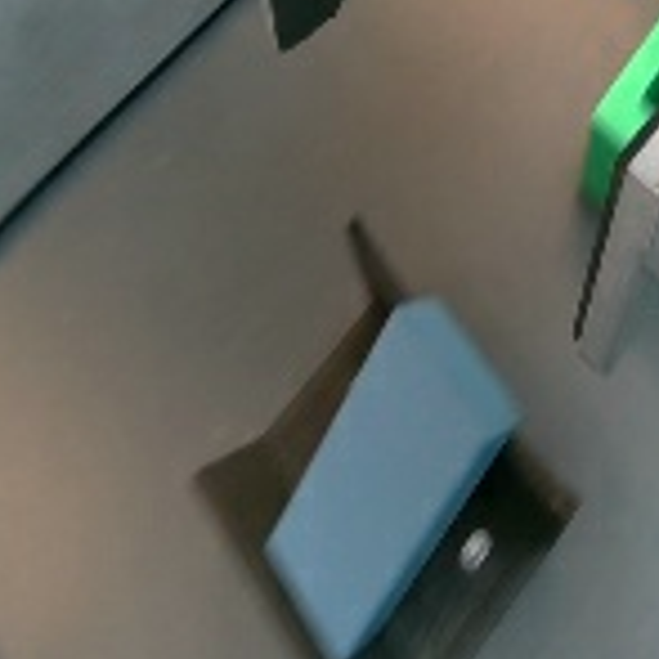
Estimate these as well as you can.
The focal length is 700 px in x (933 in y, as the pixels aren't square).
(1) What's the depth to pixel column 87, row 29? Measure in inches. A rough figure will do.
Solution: around 15 in
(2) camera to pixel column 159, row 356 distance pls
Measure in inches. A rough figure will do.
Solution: around 14 in
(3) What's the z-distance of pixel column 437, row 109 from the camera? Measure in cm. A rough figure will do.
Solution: around 37 cm
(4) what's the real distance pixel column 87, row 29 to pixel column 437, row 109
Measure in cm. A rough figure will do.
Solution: around 19 cm
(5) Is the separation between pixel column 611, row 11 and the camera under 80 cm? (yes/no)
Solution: yes
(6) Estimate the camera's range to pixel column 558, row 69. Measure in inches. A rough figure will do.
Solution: around 14 in
